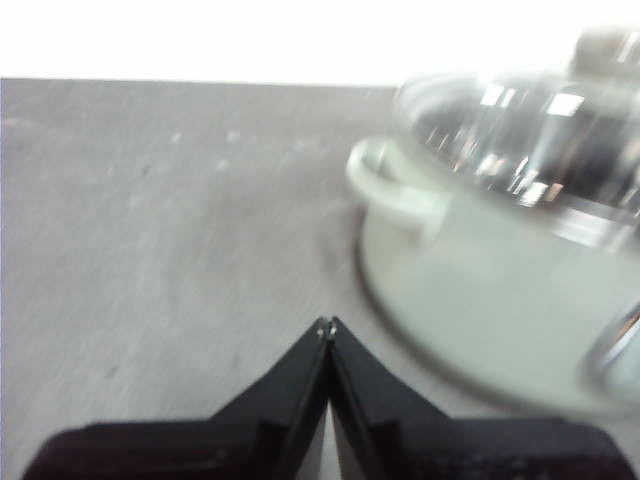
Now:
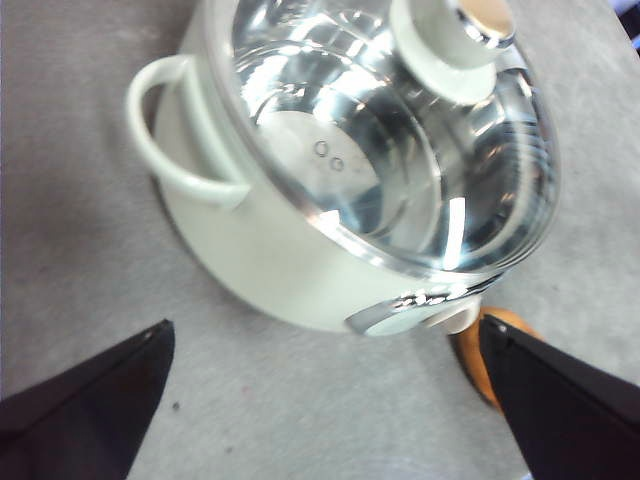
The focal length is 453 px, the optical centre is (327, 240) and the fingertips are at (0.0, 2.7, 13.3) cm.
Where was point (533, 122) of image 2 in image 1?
out of view
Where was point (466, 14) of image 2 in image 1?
[607, 52]
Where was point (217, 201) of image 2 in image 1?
[417, 221]
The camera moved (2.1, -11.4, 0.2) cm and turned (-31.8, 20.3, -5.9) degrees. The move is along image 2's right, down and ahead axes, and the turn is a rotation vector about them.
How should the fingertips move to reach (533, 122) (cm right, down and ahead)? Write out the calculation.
Match in image 1: out of view, so can't triangulate
Depth by eye ≈ 31.7 cm
Right of the camera = (x - centre x) * depth / focal length = (533 - 327) * 31.7 / 453 = 14.4 cm
Down from the camera = (y - centre y) * depth / focal length = (122 - 240) * 31.7 / 453 = -8.3 cm
From the fingertips = (right, down, depth) - fingertips = (14.4, -8.3, 31.7) - (0.0, 2.7, 13.3) = (14.4, -11.0, 18.4) cm
If I closed now, would that point be between the fingertips? no
